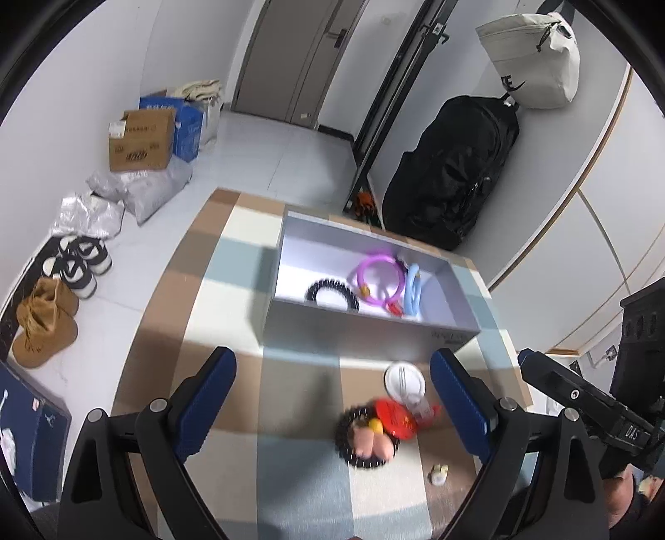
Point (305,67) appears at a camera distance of 167 centimeters.
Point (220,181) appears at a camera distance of 107 centimeters.
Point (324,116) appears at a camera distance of 206 centimeters.
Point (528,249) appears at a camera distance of 42 centimeters.
